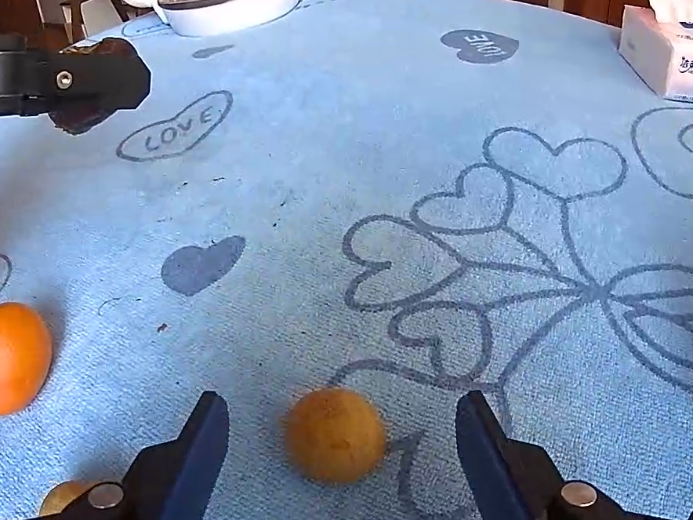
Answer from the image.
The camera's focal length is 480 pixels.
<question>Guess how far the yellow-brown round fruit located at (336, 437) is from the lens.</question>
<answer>121 mm</answer>
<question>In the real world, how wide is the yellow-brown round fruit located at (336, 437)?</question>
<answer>27 mm</answer>
